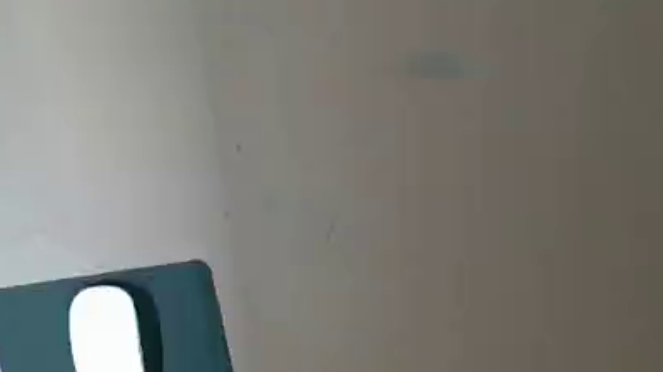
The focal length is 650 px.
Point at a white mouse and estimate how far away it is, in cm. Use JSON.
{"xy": [104, 326], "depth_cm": 54.1}
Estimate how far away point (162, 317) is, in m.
0.555
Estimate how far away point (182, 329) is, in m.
0.557
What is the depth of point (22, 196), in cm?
53.5
